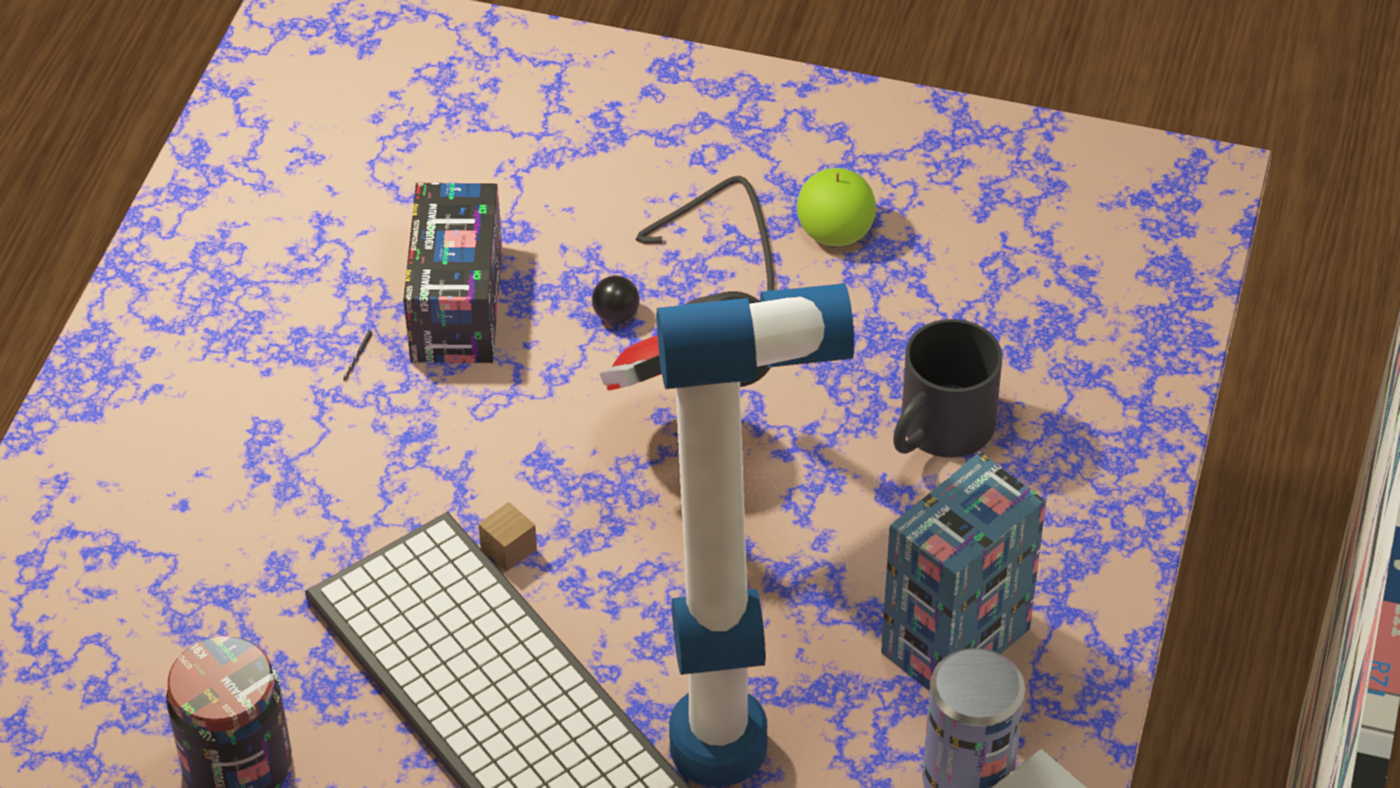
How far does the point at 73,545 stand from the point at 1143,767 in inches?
51.37

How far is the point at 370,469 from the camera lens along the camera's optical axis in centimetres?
248.2

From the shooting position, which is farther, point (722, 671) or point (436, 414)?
point (436, 414)

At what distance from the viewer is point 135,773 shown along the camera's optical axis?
2.296m

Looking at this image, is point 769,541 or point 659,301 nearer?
point 769,541

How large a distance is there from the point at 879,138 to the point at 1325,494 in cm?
102.8

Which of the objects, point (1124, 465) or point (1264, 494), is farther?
point (1264, 494)

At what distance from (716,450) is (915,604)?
0.273m

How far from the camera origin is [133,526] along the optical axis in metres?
2.446

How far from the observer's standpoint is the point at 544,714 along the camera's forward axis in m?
2.308

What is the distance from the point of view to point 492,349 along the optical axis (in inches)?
100.16

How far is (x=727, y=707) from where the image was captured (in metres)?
2.234

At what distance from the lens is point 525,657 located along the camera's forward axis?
2342 millimetres

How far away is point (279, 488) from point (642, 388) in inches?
11.87

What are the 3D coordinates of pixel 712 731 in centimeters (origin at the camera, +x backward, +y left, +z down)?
(-225.6, -0.9, 24.2)

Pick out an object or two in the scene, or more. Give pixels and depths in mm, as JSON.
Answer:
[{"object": "box", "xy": [453, 273], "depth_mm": 2514}]

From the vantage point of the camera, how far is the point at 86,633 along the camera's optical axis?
93.66 inches

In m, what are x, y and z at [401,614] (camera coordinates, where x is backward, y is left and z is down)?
(-2.372, 0.225, 0.166)
